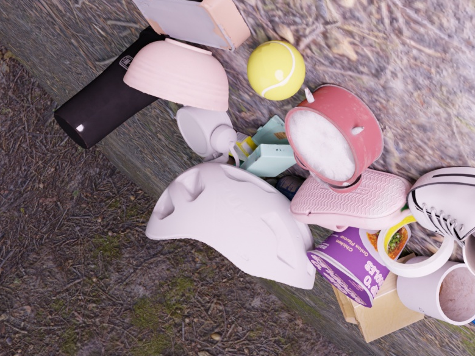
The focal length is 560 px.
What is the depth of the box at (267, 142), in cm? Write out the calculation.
Edges: (274, 115), (274, 177)
True span across the view ≈ 10.0 cm
Apparent span = 177 − 115 = 62 px
Depth = focal length × true span / apparent span = 560 × 10.0 / 62 = 90.3 cm
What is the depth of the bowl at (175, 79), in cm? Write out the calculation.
Edges: (127, 69), (228, 101)
True span across the view ≈ 15.2 cm
Apparent span = √((228 − 127)² + (101 − 69)²) = 106 px
Depth = focal length × true span / apparent span = 560 × 15.2 / 106 = 80.3 cm
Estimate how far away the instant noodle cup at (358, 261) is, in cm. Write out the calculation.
Edges: (405, 225), (361, 305)
True span across the view ≈ 13.3 cm
Apparent span = √((405 − 361)² + (305 − 225)²) = 91 px
Depth = focal length × true span / apparent span = 560 × 13.3 / 91 = 81.8 cm
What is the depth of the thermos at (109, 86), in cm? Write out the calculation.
Edges: (63, 130), (165, 37)
True span across the view ≈ 21.8 cm
Apparent span = √((165 − 63)² + (130 − 37)²) = 138 px
Depth = focal length × true span / apparent span = 560 × 21.8 / 138 = 88.5 cm
